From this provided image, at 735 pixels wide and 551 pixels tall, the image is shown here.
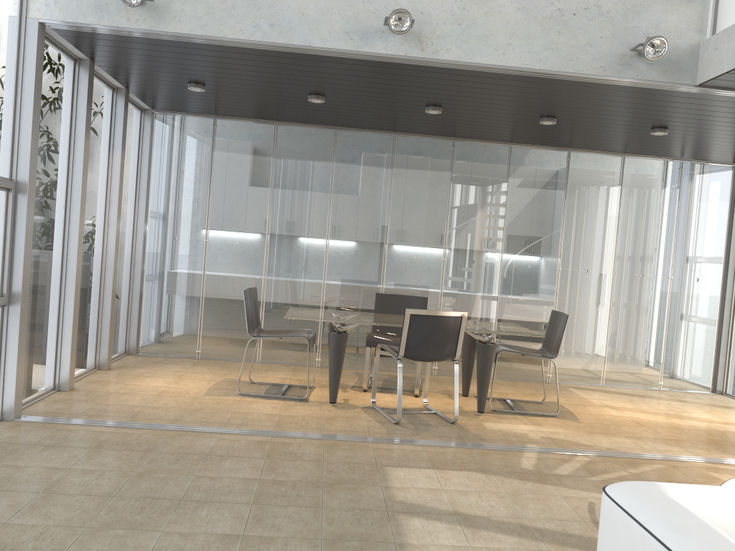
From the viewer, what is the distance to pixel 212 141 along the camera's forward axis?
23.0 feet

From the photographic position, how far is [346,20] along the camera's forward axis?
435cm

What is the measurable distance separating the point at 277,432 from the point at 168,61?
2.97 m

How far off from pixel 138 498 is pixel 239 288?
4.03 metres

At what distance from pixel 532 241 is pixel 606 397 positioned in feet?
6.18

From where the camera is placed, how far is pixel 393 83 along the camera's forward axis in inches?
201

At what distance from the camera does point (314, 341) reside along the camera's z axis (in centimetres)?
595

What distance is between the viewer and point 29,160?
4.25 metres

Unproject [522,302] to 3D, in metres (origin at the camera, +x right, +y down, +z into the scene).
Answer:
(1.79, 0.31, 7.31)

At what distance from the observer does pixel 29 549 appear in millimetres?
2609

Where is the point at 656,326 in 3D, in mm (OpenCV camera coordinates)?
(3358, 597, 7400)

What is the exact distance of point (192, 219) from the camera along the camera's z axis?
7.03m

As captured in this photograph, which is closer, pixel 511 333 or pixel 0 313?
pixel 0 313

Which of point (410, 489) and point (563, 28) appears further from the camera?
point (563, 28)

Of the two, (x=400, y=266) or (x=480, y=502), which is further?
(x=400, y=266)

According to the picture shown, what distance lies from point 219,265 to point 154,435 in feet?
10.1

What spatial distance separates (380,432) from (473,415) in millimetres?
1143

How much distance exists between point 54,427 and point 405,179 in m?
4.40

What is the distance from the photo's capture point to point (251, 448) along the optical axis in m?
4.14

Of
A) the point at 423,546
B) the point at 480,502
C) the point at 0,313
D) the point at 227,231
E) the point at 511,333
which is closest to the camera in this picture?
the point at 423,546

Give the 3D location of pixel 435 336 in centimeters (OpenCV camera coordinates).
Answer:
(54, 48, 505)

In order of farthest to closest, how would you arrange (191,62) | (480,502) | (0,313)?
(191,62)
(0,313)
(480,502)

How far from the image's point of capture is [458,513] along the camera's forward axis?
11.0 ft
